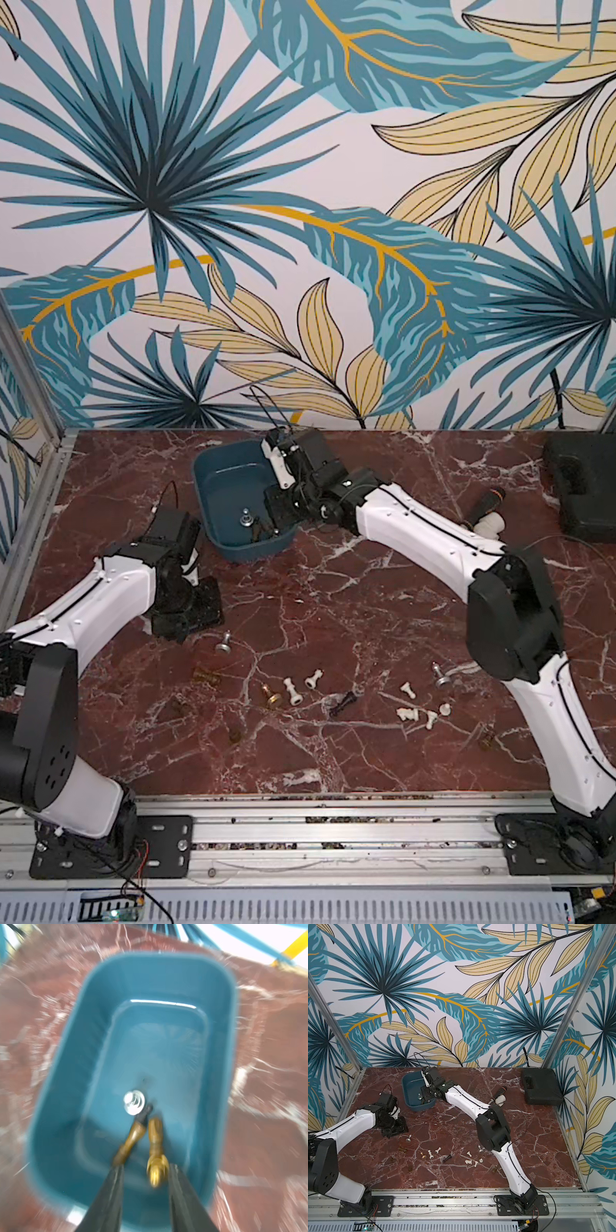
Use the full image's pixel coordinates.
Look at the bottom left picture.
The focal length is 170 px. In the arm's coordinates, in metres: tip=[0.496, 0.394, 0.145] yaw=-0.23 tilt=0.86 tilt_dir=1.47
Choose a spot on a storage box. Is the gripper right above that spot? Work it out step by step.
Storage box: at (72, 1073)
Going straight down, the gripper lands at: (157, 1164)
Gap right in the image ≈ -0.091 m
Gap up in the image ≈ 0.087 m
Image right, in the arm's axes = (cos(yaw), sin(yaw)) = (cos(-0.23), sin(-0.23)) = (0.974, -0.228)
Image up, in the arm's axes = (-sin(yaw), cos(yaw)) = (0.228, 0.974)
Move = gap right × image right + gap up × image up = -0.091 × (0.974, -0.228) + 0.087 × (0.228, 0.974) = (-0.069, 0.105) m
Goal = tip + move = (0.496, 0.394) + (-0.069, 0.105) = (0.427, 0.499) m
Distance to move = √((-0.069)² + 0.105²) = 0.126 m
Lined up (within 0.02 m)? 0.126 ≥ 0.02, so no
